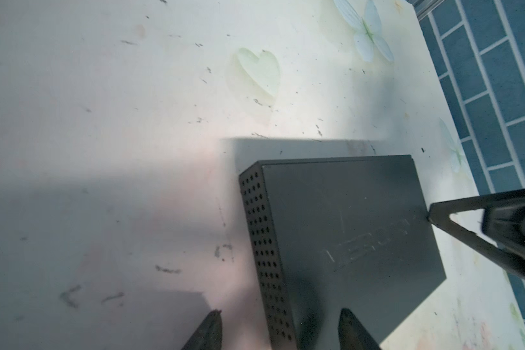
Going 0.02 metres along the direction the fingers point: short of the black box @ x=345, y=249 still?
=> Yes
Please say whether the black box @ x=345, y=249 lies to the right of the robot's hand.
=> Yes
